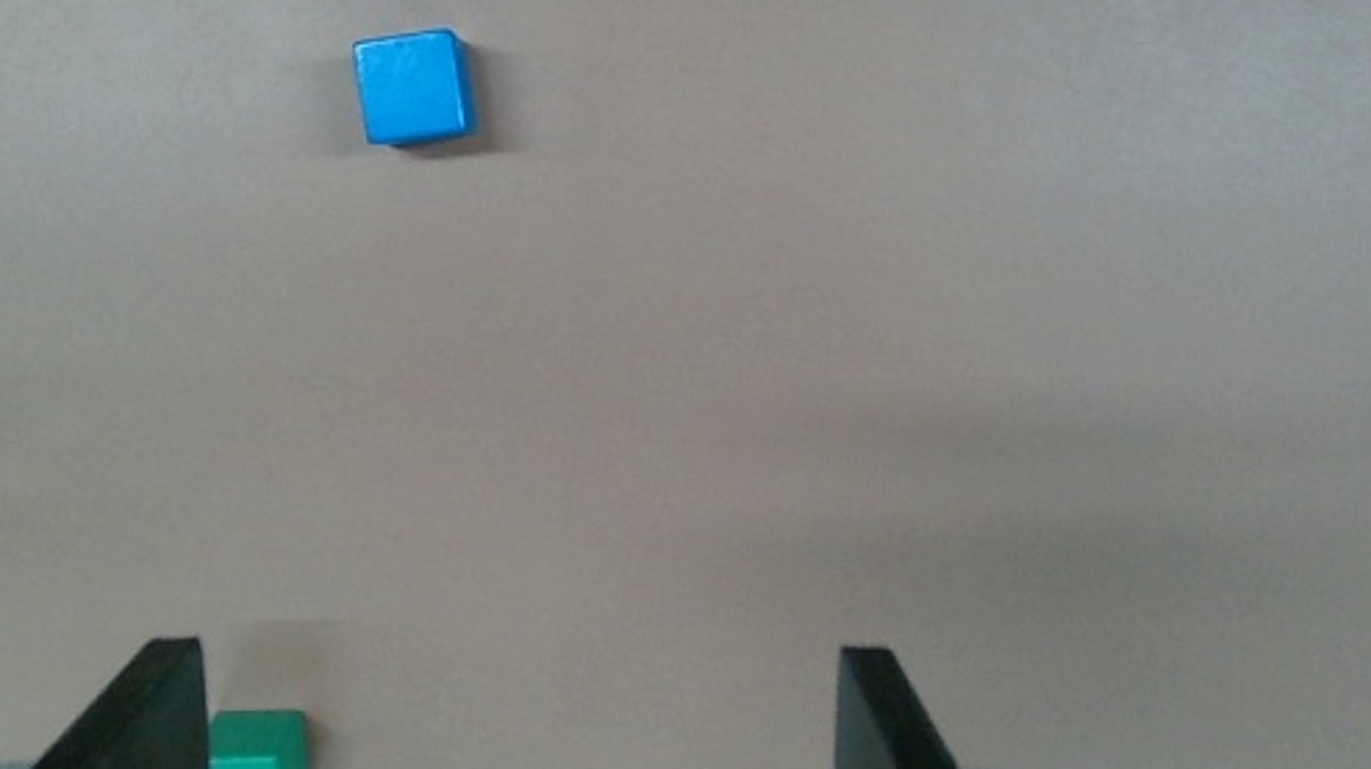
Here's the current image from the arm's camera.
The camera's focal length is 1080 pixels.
- width check, the blue block at pixel <414, 81> vs 1.1 in: is it wider
Reply YES or NO.
- YES
